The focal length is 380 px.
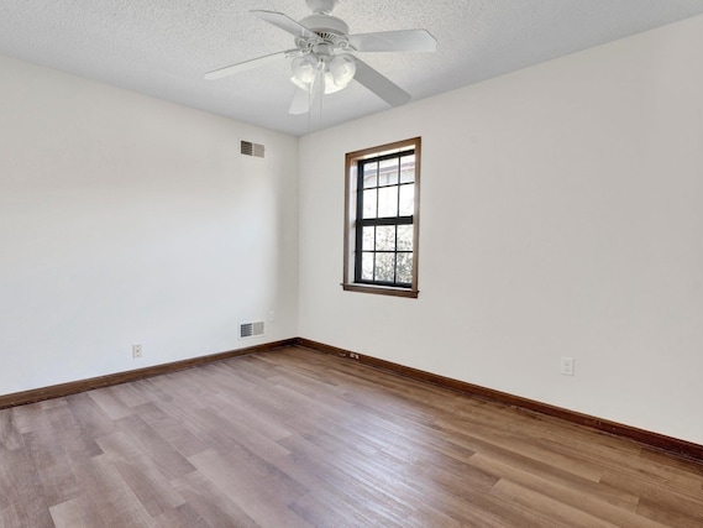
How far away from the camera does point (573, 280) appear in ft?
8.93

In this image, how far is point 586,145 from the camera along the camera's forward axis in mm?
2655

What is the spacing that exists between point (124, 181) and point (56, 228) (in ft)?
2.14

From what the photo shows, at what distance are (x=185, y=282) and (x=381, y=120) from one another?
2517mm

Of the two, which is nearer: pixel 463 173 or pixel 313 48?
pixel 313 48

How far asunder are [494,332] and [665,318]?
41.1 inches

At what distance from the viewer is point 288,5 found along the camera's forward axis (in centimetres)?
211

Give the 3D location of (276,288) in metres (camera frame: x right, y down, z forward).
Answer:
(-0.90, 0.29, 4.48)

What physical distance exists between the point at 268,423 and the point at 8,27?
9.97 feet

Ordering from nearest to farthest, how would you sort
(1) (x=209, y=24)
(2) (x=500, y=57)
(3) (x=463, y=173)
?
1. (1) (x=209, y=24)
2. (2) (x=500, y=57)
3. (3) (x=463, y=173)

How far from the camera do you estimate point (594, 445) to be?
242 centimetres

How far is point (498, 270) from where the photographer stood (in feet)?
10.0

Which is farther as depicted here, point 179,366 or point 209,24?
point 179,366

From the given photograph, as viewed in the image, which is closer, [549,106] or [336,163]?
[549,106]

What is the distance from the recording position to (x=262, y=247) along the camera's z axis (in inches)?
171

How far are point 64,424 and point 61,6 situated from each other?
2.58 m

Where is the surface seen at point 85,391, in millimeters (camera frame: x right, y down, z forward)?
(-2179, 1043, 3012)

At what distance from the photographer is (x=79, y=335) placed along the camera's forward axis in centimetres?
299

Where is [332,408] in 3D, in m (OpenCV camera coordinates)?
(-0.14, 1.08, 2.85)

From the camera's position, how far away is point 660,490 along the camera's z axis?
199cm

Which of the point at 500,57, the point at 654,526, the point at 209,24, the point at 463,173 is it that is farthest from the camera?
the point at 463,173

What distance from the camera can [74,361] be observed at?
9.77 feet

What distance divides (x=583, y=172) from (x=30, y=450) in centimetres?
387
